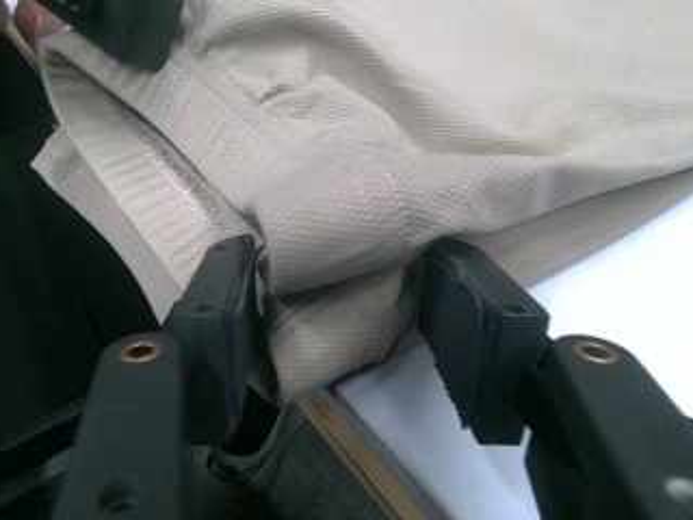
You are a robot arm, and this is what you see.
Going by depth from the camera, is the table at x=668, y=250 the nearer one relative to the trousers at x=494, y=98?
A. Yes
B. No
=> A. Yes
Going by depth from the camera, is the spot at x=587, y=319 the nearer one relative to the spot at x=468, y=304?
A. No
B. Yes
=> A. No
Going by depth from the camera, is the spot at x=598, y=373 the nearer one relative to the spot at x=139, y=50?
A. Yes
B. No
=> A. Yes
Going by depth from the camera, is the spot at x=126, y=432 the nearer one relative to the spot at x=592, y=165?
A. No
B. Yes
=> B. Yes
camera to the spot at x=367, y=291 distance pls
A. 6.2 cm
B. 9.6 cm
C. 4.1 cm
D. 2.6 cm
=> B. 9.6 cm
